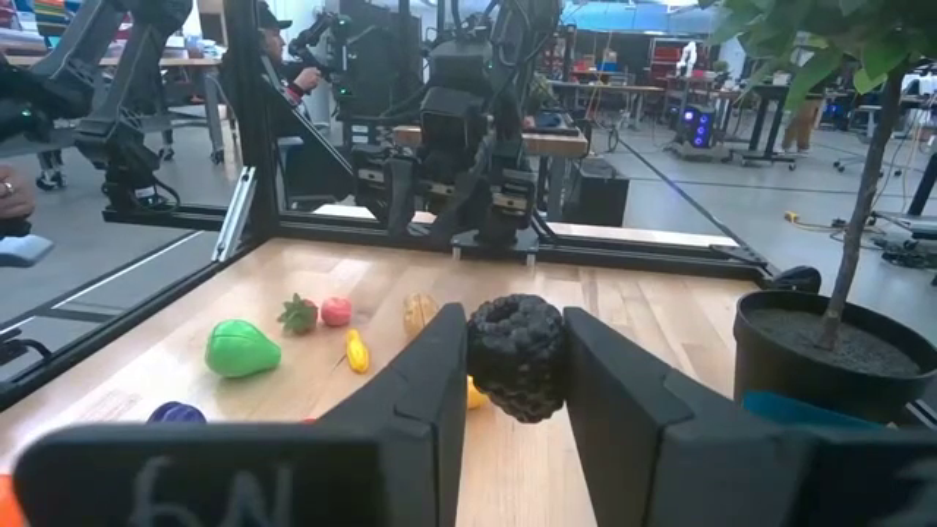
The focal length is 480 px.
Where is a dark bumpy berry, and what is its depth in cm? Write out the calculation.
Pixel: (516, 324)
Endpoints: (516, 294), (516, 417)
Size in the image = 417 - 294 = 123 px
Actual size: about 2.6 cm
Distance = focal length * actual size / size in the image = 480 * 2.6 / 123 = 10.1 cm
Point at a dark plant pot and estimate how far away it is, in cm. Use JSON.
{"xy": [776, 371], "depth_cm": 32.2}
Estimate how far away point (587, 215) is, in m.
2.529
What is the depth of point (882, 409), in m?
0.300
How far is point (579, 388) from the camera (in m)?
0.090
